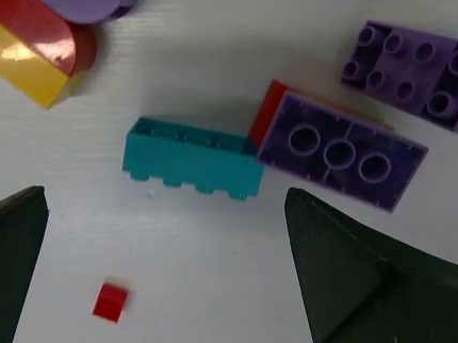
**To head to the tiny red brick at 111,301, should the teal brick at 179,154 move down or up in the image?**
Down

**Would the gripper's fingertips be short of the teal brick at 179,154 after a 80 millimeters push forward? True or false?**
False

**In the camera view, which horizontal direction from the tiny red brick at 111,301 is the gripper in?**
Right

